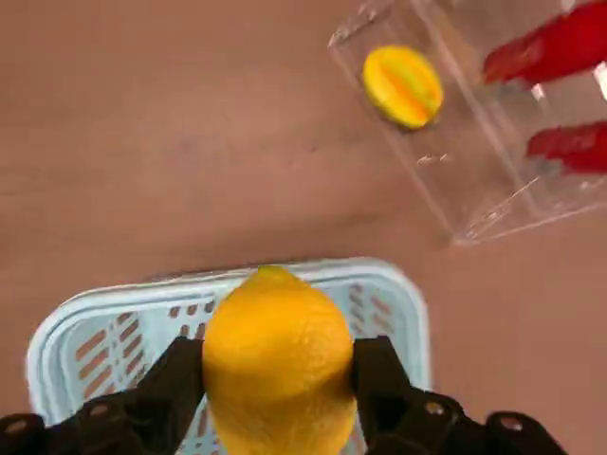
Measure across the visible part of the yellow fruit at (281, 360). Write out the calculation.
Actual span ≈ 5.1 cm
Endpoints: (203, 360), (350, 360)
Span in the image = 350 - 203 = 147 px
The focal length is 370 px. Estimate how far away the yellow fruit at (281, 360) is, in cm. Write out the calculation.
Distance from the camera = focal length × actual span / span in the image = 370 × 5.1 / 147 = 12.8 cm
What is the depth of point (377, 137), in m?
0.467
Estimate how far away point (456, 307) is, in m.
0.516
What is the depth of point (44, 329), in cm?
28.0
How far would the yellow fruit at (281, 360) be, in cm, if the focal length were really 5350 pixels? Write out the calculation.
Distance from the camera = focal length × actual span / span in the image = 5350 × 5.1 / 147 = 185.6 cm
